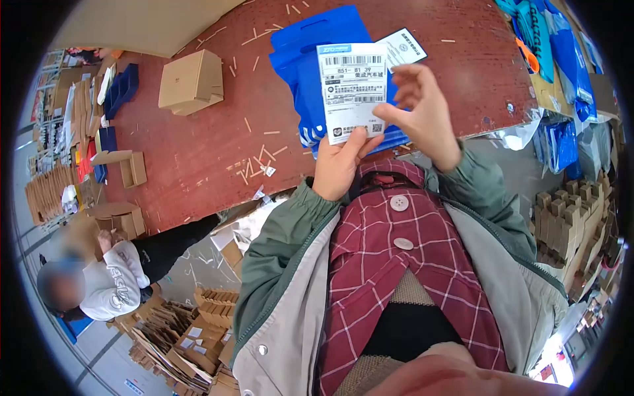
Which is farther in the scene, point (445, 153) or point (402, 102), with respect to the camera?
point (402, 102)

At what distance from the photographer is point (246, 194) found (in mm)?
599

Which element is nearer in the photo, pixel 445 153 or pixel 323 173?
pixel 445 153

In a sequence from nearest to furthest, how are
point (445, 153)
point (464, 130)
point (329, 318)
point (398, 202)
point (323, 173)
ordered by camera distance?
point (329, 318) → point (445, 153) → point (398, 202) → point (323, 173) → point (464, 130)

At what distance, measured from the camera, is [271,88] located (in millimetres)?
501

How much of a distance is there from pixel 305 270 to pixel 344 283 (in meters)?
0.04

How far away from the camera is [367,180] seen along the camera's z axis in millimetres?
415

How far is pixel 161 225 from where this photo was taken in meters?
0.77

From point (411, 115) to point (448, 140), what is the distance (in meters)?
0.06

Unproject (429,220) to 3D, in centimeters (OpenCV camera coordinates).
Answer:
(12.7, 2.9, 21.6)

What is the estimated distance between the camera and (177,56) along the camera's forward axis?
20.80 inches

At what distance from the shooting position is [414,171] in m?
0.43

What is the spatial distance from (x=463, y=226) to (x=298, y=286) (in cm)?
20.3

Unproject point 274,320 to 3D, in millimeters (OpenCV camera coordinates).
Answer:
(-48, 127, 175)

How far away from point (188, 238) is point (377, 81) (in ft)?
5.04

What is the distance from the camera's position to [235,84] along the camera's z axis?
0.52 m

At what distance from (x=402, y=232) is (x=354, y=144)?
0.420ft

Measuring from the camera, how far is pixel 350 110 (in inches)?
9.31

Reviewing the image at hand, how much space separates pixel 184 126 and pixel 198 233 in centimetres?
101.5

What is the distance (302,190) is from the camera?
29.9 cm

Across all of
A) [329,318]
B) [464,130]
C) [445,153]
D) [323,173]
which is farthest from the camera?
[464,130]

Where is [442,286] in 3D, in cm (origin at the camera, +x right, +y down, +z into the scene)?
(11.4, 8.6, 15.3)
